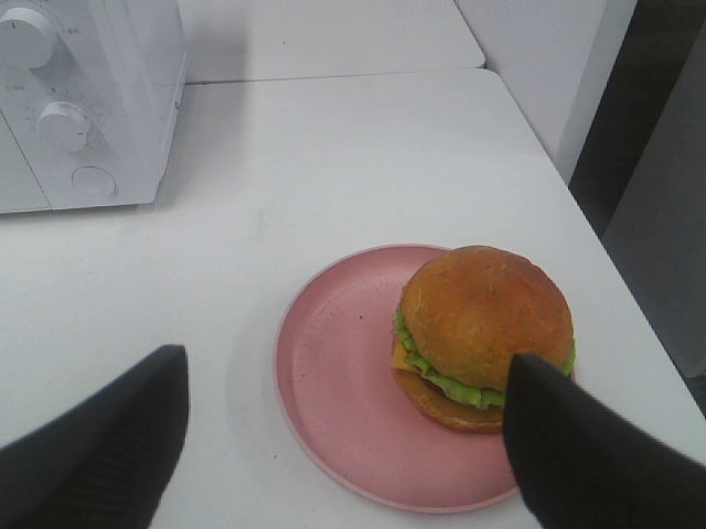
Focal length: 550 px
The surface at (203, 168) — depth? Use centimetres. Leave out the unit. 56.8
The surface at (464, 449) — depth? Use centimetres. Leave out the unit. 36.0
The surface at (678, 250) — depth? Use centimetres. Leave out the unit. 110.2
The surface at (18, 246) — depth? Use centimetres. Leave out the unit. 49.5
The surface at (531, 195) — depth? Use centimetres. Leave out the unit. 54.2
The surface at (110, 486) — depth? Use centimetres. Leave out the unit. 8.1
